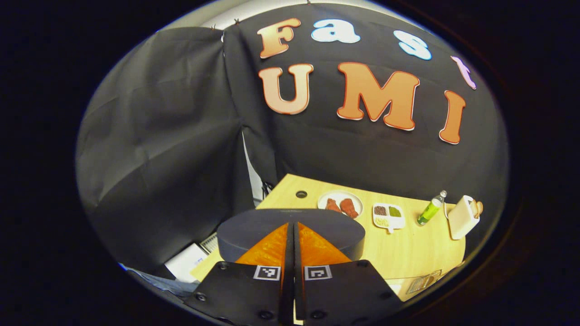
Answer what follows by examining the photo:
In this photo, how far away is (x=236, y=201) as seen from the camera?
1.14 meters

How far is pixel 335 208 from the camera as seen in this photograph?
0.55m

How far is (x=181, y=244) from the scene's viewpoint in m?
0.59

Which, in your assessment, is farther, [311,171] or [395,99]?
[311,171]

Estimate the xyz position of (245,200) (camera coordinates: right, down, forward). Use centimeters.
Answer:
(-41.9, 37.5, 125.7)

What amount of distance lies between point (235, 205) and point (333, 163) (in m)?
0.90

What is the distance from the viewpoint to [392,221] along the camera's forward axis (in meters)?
0.45

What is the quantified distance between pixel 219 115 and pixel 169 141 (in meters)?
0.38

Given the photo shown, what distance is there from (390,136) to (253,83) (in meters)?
0.82

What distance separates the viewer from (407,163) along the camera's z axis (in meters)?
0.51

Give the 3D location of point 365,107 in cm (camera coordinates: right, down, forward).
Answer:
(31.0, -27.1, 49.6)

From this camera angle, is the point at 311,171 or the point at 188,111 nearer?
the point at 188,111

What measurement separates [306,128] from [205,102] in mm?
613

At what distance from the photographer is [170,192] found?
1.747ft

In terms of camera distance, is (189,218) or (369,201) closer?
(369,201)

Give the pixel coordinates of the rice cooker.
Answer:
[253,235]

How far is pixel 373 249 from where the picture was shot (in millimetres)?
354

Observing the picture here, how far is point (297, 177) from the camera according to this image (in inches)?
31.89
